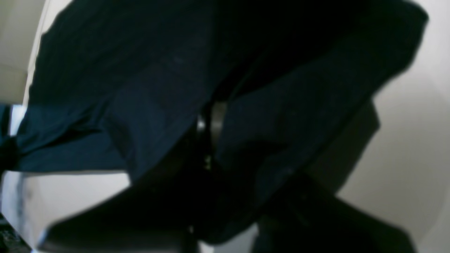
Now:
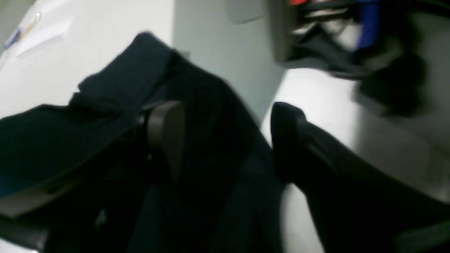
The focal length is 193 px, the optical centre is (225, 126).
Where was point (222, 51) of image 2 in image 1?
out of view
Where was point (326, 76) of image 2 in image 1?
out of view
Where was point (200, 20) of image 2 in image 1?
out of view
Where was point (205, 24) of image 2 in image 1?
out of view
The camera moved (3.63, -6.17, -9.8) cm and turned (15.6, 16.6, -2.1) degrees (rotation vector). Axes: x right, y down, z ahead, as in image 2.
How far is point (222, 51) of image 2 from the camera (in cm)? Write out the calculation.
Same point in image 1: out of view, so can't triangulate
Depth ≈ 30.5 cm
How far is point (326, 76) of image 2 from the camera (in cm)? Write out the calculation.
Same point in image 1: out of view, so can't triangulate
Depth ≈ 24.5 cm
